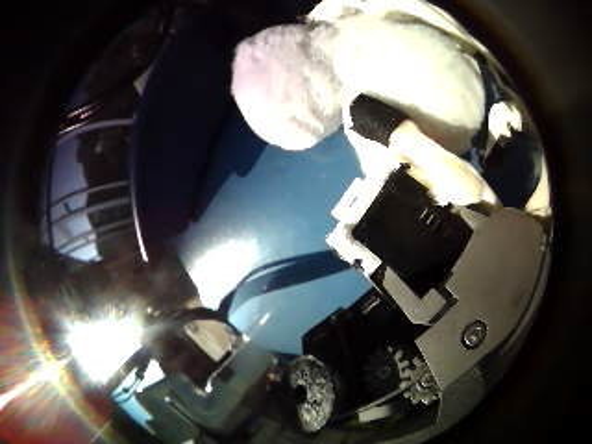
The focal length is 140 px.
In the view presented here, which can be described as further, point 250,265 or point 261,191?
point 250,265

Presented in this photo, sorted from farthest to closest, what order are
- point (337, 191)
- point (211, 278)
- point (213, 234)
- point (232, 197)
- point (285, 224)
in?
point (211, 278) → point (213, 234) → point (232, 197) → point (285, 224) → point (337, 191)

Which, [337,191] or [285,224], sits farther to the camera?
[285,224]

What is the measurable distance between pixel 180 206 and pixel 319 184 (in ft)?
0.638

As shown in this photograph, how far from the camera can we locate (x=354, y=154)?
0.096 metres

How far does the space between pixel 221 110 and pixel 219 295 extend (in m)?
0.325

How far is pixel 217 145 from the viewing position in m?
0.151

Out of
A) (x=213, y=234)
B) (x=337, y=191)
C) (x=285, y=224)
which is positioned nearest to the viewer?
(x=337, y=191)

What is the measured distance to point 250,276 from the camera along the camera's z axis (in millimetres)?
185

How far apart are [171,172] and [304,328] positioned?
0.257 m

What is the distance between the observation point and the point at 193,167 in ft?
0.474

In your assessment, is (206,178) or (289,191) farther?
(206,178)

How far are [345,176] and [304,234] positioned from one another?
2.44 inches

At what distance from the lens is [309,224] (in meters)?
0.126

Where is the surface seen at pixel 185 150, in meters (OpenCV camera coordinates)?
(-0.117, -0.072, 0.117)

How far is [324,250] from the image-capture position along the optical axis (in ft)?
0.414

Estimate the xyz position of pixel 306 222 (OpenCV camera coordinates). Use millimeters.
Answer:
(10, 4, 127)

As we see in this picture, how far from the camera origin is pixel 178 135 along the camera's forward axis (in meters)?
0.096

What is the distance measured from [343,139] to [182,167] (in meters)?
0.169

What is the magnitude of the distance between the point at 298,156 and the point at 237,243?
0.134m

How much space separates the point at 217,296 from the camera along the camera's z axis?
10.46 inches

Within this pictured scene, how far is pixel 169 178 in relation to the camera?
0.121 metres

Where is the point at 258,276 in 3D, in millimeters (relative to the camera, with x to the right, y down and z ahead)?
(-50, 78, 177)
